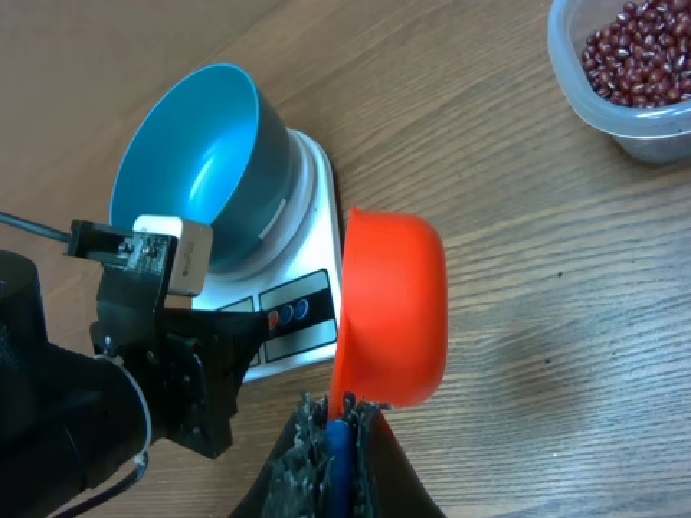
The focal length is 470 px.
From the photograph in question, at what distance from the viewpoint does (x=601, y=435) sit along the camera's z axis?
0.237 meters

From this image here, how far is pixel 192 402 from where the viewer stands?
0.254 m

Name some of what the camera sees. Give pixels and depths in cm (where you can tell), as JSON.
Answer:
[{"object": "clear tub", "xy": [644, 123]}, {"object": "orange-red scoop", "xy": [392, 310], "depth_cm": 12.1}]

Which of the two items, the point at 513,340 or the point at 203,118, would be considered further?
the point at 203,118

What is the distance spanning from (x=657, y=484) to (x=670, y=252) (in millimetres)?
117

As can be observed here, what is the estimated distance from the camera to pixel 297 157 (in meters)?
0.368

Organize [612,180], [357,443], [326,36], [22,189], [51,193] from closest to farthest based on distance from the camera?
[357,443]
[612,180]
[326,36]
[51,193]
[22,189]

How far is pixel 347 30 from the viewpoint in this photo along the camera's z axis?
46.4 cm

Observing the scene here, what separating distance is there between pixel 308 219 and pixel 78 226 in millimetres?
170

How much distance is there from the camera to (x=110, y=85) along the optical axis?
0.652 meters

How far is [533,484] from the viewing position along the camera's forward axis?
0.810ft

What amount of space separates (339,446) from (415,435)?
9.32 inches

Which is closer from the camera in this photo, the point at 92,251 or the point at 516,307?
the point at 92,251

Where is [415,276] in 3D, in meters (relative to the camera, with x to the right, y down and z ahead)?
(0.019, 0.005, 0.124)

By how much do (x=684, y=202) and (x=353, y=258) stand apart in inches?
8.76

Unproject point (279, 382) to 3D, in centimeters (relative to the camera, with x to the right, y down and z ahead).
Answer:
(-5.1, 9.5, 36.4)

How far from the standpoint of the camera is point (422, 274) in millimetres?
125

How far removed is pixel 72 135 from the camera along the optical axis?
29.02 inches
